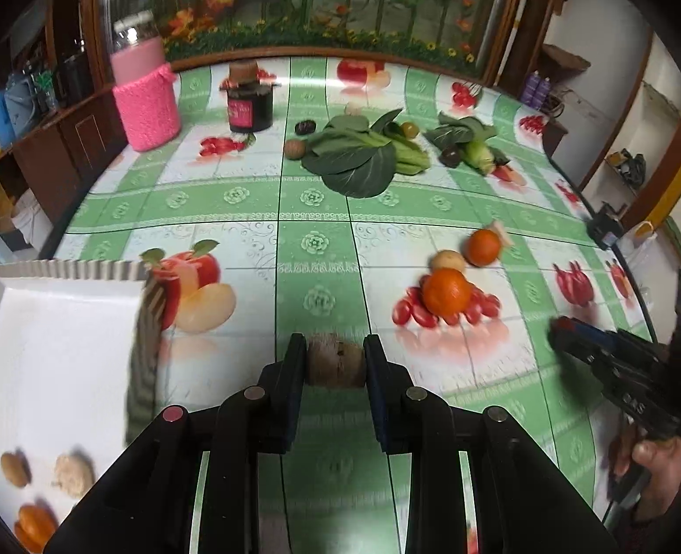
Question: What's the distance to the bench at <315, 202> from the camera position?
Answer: 8.9 inches

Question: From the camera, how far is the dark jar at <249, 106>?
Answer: 10.1 inches

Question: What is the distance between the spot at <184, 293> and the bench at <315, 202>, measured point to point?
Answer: 5.1 inches

